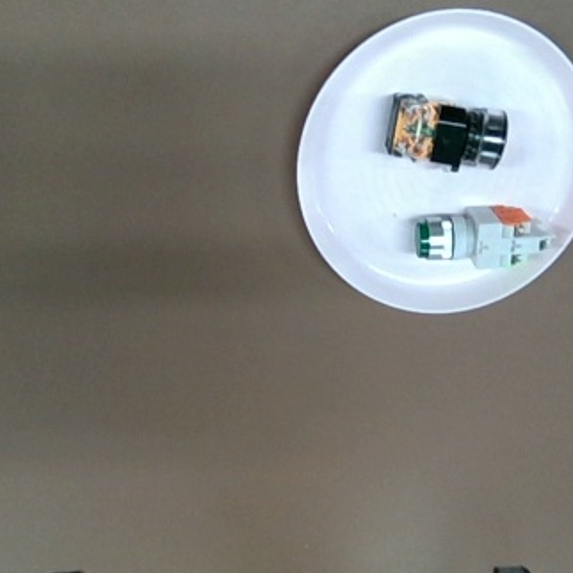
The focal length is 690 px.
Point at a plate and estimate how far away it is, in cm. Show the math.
Location: (470, 57)
Edge pixels: (448, 9), (448, 312)
Span in pixels = 312 - 9 = 303 px
True span ≈ 18.2 cm
Distance = focal length × true span / span in pixels = 690 × 18.2 / 303 = 41.4 cm
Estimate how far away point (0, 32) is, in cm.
38.2
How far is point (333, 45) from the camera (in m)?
0.395
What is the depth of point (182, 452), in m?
0.514
